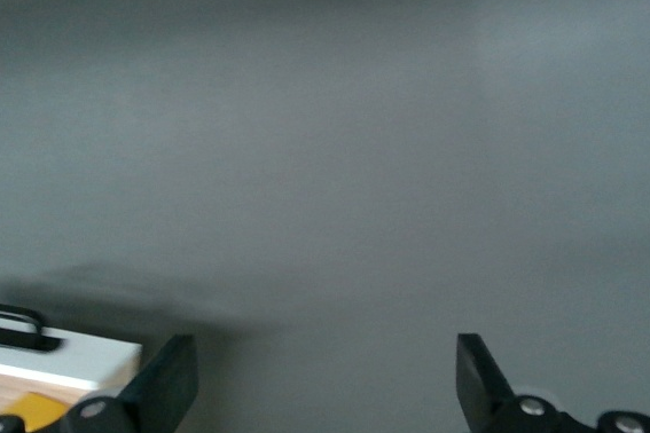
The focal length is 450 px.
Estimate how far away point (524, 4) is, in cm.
51.7
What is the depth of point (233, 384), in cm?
60.2
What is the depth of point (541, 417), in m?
0.100
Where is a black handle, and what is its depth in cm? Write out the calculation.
Location: (34, 340)
Edge pixels: (14, 347), (21, 308)
Span in pixels = √((21 − 14)² + (347 − 308)²) = 40 px
Real span ≈ 4.3 cm
Distance from the camera = focal length × real span / span in pixels = 450 × 4.3 / 40 = 48.4 cm
